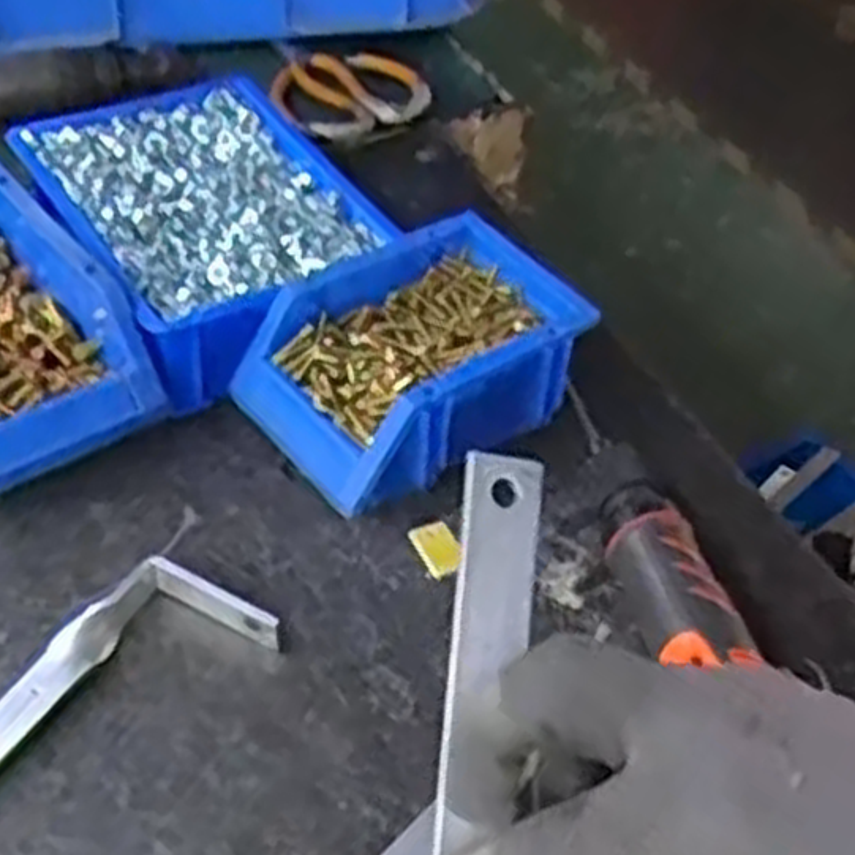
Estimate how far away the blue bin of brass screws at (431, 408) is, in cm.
61.0
